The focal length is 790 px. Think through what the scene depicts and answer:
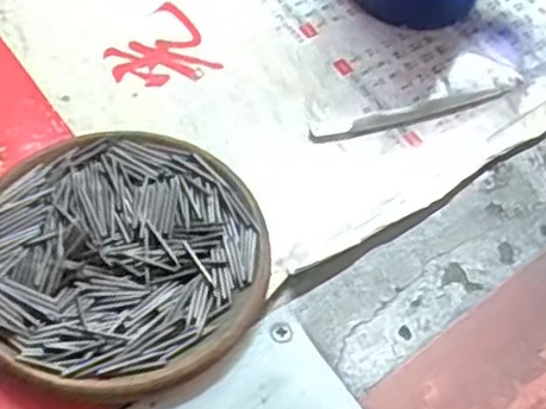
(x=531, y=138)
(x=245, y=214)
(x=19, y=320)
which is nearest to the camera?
(x=19, y=320)

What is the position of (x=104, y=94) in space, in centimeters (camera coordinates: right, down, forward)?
(-7.8, -5.1, 36.8)

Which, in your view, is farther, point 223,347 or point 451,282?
point 451,282

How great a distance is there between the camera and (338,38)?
1.316ft

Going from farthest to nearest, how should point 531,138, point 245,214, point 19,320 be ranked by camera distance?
point 531,138
point 245,214
point 19,320

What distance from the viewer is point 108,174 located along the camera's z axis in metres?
0.330

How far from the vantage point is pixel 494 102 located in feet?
1.278

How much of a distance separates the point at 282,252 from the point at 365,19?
0.149m

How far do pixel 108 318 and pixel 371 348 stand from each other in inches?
4.05

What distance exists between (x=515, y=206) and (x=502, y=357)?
0.077 meters

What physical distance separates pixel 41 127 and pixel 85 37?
0.059 meters

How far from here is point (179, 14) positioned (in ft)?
1.316

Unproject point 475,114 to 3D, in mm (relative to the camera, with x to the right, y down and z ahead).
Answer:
(100, -44, 384)

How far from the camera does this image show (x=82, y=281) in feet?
0.996

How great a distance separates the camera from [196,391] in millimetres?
290

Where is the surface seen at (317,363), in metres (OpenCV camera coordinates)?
(0.017, 0.060, 0.299)

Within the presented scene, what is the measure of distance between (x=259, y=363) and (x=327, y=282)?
0.050 metres

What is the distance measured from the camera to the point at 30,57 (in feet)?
1.235

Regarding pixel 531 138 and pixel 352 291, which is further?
pixel 531 138

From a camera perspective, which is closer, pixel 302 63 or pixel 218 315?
pixel 218 315

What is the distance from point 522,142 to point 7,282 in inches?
9.45

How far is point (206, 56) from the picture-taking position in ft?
1.273

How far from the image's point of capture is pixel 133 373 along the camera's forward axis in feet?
0.930
